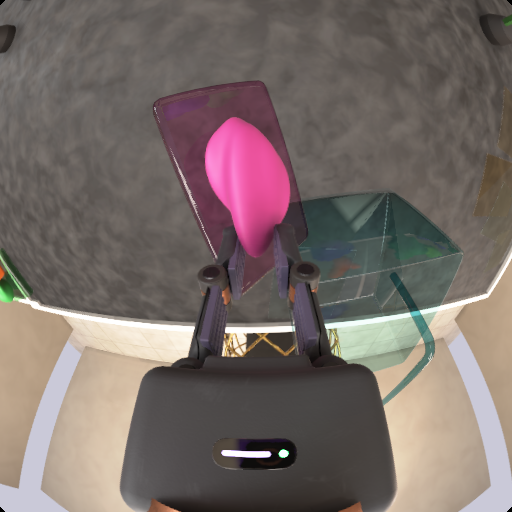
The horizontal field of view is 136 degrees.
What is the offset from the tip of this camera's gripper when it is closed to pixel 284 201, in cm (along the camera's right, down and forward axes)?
(1.8, -3.6, 1.0)

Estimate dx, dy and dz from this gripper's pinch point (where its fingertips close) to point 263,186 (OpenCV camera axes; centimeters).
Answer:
(0.2, -3.6, -2.2)

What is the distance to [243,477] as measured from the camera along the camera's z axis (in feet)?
0.095

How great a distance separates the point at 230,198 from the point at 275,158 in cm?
4.2

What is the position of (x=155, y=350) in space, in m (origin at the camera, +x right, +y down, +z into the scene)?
(-1.125, 1.058, 2.078)

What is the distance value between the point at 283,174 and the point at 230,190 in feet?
0.168

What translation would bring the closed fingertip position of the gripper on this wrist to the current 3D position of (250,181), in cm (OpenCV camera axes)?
(-0.5, -3.6, -3.1)

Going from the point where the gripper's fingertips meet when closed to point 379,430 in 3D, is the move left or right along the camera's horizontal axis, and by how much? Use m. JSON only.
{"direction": "right", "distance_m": 0.028}

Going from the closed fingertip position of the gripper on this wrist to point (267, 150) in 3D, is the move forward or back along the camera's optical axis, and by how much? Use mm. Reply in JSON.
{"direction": "back", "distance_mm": 22}

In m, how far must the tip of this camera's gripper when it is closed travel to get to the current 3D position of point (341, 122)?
0.240

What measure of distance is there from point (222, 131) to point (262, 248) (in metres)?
0.072

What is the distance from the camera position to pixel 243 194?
0.341ft

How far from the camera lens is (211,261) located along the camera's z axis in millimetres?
389

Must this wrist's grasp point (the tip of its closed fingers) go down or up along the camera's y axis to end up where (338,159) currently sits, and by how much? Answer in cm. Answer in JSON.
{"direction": "up", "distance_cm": 13.7}

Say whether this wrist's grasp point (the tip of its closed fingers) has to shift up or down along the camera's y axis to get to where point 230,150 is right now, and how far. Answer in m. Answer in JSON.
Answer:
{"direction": "up", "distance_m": 0.051}

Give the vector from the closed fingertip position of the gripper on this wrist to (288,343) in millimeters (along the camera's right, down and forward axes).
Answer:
(129, 356, 682)

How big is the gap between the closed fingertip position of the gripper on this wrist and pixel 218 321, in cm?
5.8

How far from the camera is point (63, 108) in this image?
19.8 centimetres

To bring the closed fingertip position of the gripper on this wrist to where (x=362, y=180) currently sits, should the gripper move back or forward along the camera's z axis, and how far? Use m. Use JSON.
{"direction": "forward", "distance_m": 0.155}

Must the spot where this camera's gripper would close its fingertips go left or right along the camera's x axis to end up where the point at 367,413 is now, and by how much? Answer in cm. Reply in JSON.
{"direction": "right", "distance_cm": 2.6}
